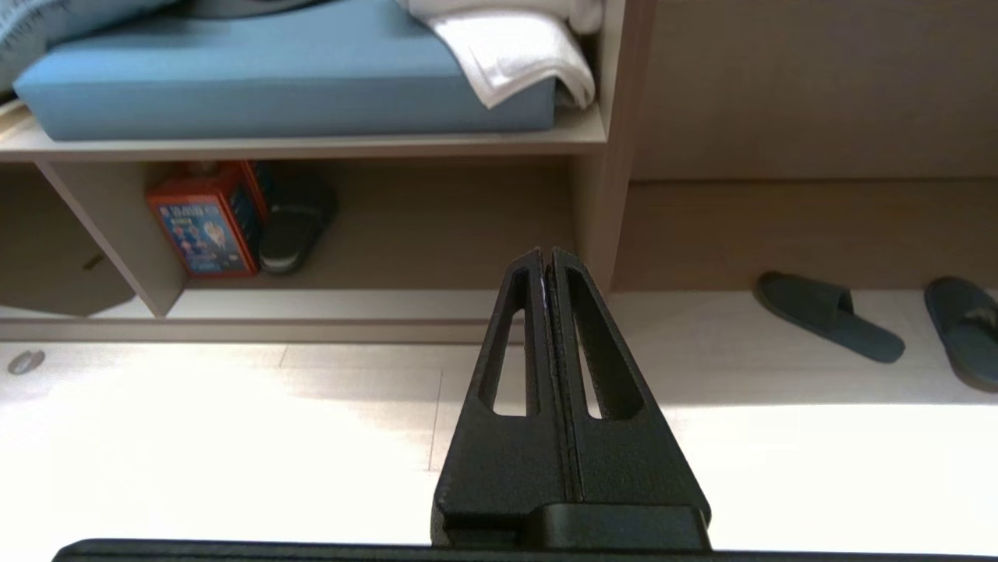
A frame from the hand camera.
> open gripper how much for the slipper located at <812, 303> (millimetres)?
100mm
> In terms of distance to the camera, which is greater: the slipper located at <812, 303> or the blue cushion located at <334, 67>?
the slipper
